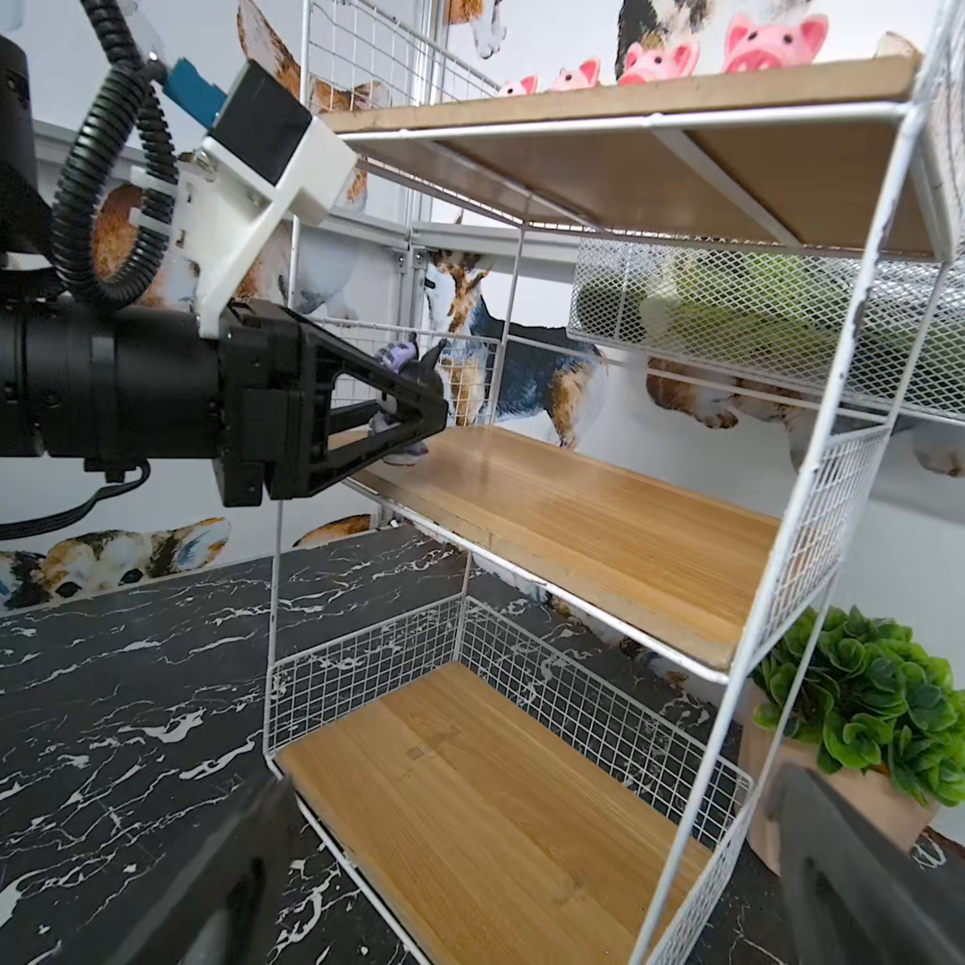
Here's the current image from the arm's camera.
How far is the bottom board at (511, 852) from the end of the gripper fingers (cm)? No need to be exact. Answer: 33
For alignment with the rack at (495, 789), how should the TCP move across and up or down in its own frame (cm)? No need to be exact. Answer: left: 3; down: 29
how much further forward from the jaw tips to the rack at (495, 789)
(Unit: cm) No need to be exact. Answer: 22
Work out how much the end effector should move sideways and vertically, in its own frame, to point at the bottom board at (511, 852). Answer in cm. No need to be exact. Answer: left: 2; down: 29
